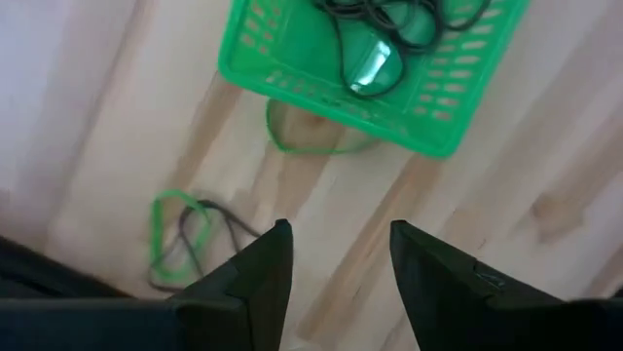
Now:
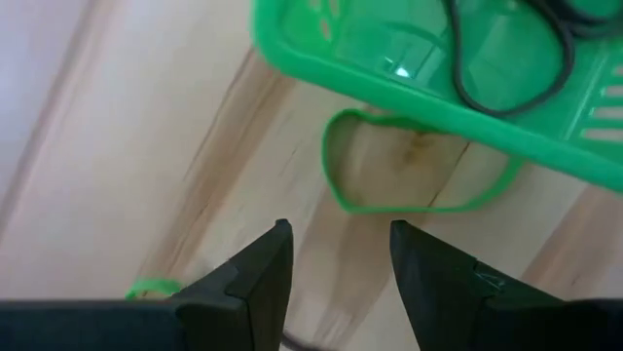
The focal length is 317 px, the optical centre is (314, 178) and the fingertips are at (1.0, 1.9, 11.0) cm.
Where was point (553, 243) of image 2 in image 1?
[401, 179]
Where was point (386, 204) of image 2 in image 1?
[306, 149]
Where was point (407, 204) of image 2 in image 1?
[319, 148]
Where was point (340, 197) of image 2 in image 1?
[278, 144]
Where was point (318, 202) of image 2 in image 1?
[266, 146]
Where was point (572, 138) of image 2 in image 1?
[408, 112]
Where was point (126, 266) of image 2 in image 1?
[152, 185]
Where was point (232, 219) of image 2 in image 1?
[216, 159]
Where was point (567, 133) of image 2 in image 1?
[405, 106]
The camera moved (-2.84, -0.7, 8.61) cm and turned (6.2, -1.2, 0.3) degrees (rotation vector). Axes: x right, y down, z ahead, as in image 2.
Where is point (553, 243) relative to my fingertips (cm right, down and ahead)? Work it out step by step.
Same point in image 1: (401, 179)
Lens distortion: small
Without the rotation = (401, 179) rotated by (-6.2, 1.2, -0.3) degrees = (409, 213)
Disparity in x = 409 - 553 = -144 px
Pixels from centre = 409 - 314 = 95 px
Depth = (focal length * move right - pixels from centre * move ahead) / disparity = (317 * (-2.84) - 95 * 8.61) / (-144) = (-900.28 - 817.95) / (-144) = -1718.23 / (-144) = 11.9 cm
Right of the camera = (x - centre x) * depth / focal length = (553 - 314) * 11.9 / 317 = 9.0 cm
Down from the camera = (y - centre y) * depth / focal length = (243 - 178) * 11.9 / 317 = 2.4 cm
From the fingertips = (right, down, depth) - fingertips = (9.0, 2.4, 11.9) - (1.0, 1.9, 11.0) = (8.0, 0.5, 0.9) cm
Between the fingers? no
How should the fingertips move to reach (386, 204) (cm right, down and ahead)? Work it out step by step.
Same point in image 1: (306, 149)
Lens distortion: small
Without the rotation = (306, 149) rotated by (-6.2, 1.2, -0.3) degrees = (313, 183)
Disparity in x = 313 - 386 = -73 px
Pixels from centre = 313 - 314 = -1 px
Depth = (focal length * move right - pixels from centre * move ahead) / disparity = (317 * (-2.84) - (-1) * 8.61) / (-73) = (-900.28 - (-8.61)) / (-73) = -891.67 / (-73) = 12.2 cm
Right of the camera = (x - centre x) * depth / focal length = (386 - 314) * 12.2 / 317 = 2.8 cm
Down from the camera = (y - centre y) * depth / focal length = (204 - 178) * 12.2 / 317 = 1.0 cm
From the fingertips = (right, down, depth) - fingertips = (2.8, 1.0, 12.2) - (1.0, 1.9, 11.0) = (1.8, -0.9, 1.2) cm
Between the fingers? maybe
